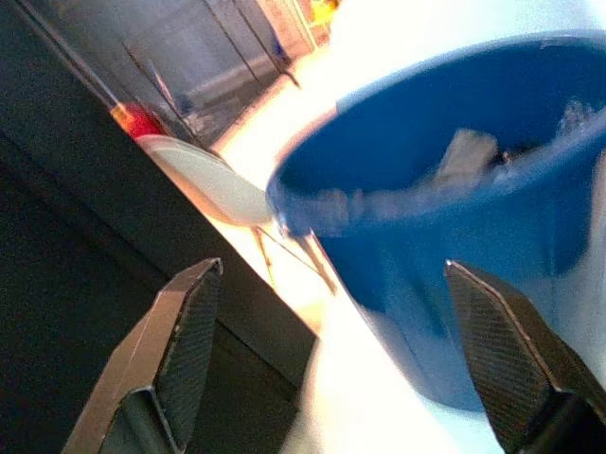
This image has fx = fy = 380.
[request] For this image, determine the depth of the surface at [498, 431]. Use cm.
[reply] 8.6 cm.
[request] Guess how far the surface at [468, 133] is from the lens. Use cm.
[reply] 45.6 cm.
[request] How far does the surface at [541, 341] lie from the point of view of this shot, in cm?
[reply] 7.3 cm.
[request] Where along the depth axis is the surface at [501, 294], counting from the camera, in cm?
[reply] 8.6 cm.
[request] Report the depth value at the surface at [208, 183]. Use cm.
[reply] 86.3 cm.
